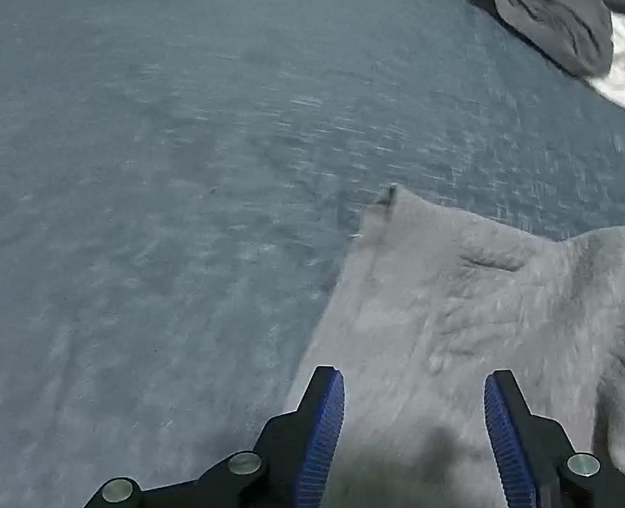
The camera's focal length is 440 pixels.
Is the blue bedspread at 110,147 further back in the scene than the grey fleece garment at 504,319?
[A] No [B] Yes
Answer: B
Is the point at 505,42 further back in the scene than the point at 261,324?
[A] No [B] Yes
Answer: B
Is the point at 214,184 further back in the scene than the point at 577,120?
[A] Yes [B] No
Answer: B
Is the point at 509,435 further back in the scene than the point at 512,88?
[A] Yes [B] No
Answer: B
